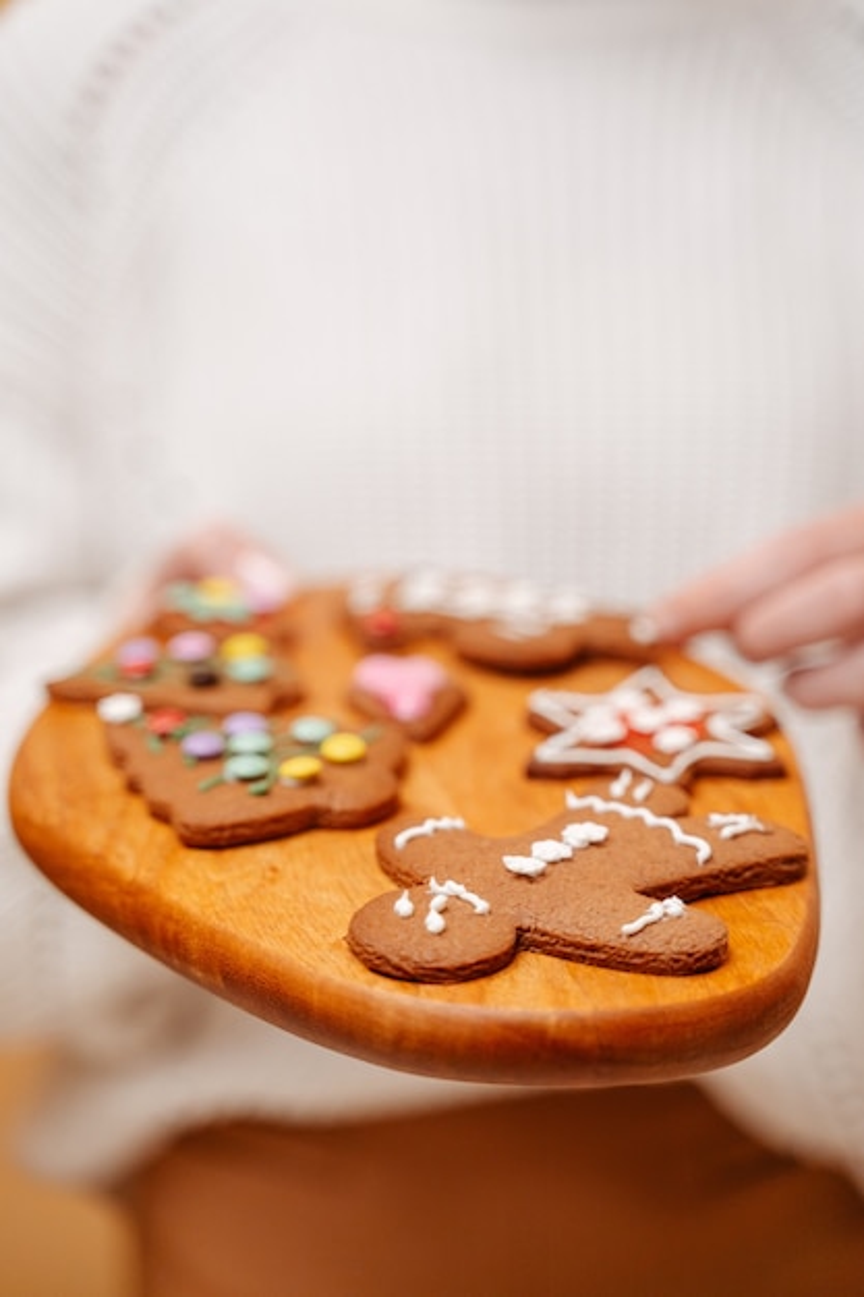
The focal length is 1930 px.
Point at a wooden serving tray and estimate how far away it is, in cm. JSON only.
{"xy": [328, 877], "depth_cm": 55.5}
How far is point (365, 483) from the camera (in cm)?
88.7
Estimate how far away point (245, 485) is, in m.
0.892
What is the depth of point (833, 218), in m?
0.897
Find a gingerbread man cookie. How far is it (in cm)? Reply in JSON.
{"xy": [564, 891], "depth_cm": 53.5}
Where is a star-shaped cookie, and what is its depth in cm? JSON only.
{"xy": [651, 732], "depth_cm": 63.2}
